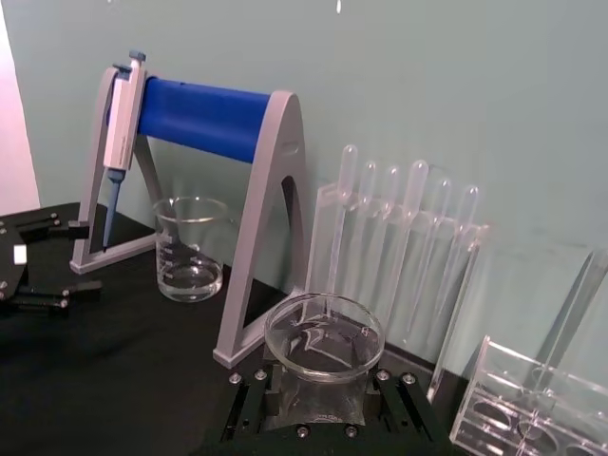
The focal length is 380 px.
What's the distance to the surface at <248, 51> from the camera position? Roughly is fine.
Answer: Around 0.46 m
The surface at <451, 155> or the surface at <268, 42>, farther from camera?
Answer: The surface at <268, 42>
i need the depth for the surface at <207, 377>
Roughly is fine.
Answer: Around 0.37 m
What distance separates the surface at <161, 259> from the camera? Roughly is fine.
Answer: Around 0.47 m
